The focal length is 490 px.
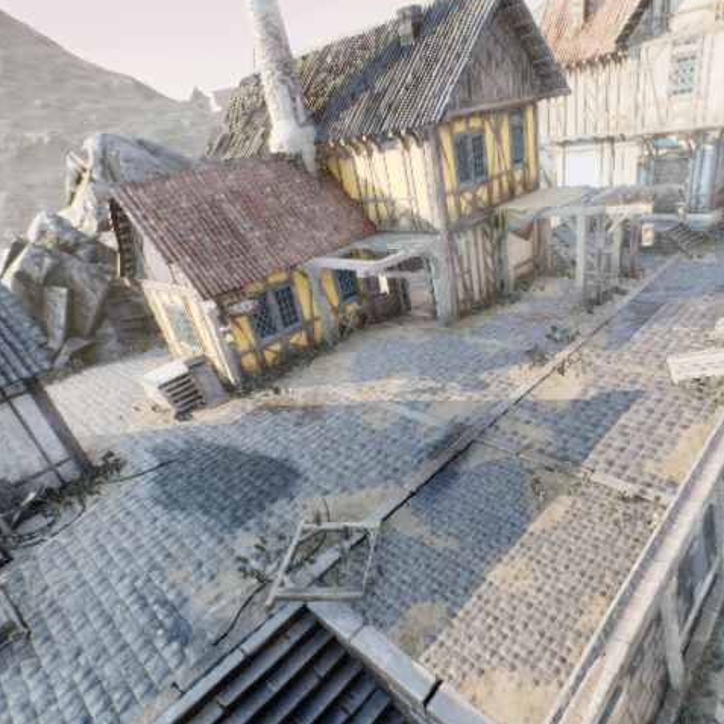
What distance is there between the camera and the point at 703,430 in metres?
8.66

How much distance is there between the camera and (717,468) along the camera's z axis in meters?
7.62

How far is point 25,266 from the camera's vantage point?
64.5 ft

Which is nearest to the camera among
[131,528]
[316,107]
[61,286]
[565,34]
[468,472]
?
[468,472]

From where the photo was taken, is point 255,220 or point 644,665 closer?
point 644,665

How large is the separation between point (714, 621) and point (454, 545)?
5388 mm

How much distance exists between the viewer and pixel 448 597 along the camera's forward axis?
6.78 meters

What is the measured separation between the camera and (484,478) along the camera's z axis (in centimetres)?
891

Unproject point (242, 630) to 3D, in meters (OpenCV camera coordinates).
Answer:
(-1.73, 3.96, 7.05)

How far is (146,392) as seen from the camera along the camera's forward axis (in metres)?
15.8

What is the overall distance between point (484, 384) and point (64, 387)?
1472cm

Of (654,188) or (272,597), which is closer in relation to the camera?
(272,597)

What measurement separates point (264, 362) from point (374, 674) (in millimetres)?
10026

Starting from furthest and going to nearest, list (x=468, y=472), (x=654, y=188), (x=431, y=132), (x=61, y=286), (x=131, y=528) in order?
(x=61, y=286) → (x=654, y=188) → (x=431, y=132) → (x=131, y=528) → (x=468, y=472)

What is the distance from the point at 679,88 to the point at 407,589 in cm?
2011

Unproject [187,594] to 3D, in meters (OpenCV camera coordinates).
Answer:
(-2.82, 3.84, 8.03)

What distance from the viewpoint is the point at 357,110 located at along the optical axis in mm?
15539

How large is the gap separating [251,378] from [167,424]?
259cm

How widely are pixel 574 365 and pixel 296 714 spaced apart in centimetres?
965

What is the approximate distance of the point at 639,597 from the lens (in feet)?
19.6

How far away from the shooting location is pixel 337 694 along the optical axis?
21.7 ft

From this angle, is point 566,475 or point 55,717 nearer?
point 55,717

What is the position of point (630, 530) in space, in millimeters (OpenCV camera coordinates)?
(4236, 2649, 7046)
